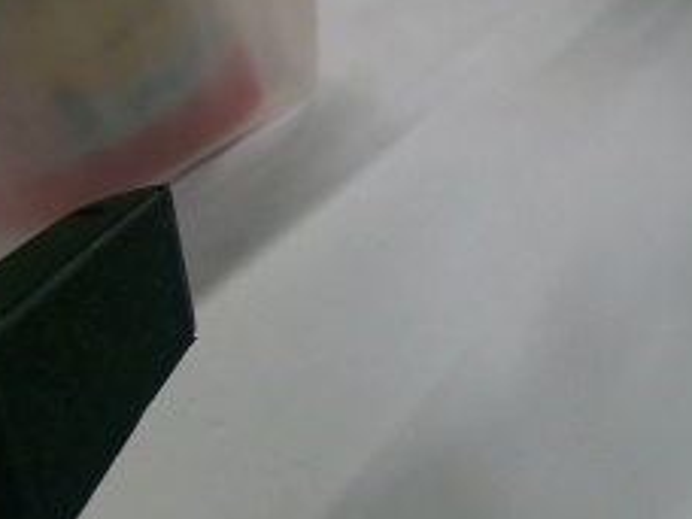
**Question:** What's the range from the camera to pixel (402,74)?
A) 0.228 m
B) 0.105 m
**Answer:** A) 0.228 m

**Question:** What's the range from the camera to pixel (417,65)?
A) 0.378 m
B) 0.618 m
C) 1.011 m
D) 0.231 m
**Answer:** D) 0.231 m

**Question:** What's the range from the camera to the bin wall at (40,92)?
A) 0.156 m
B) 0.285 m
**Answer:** A) 0.156 m

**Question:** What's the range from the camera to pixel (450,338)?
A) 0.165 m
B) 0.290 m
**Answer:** A) 0.165 m

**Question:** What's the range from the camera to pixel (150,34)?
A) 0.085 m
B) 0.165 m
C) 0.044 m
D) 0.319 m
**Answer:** B) 0.165 m

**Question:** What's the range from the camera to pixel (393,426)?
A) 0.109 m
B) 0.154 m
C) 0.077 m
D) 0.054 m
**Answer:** B) 0.154 m

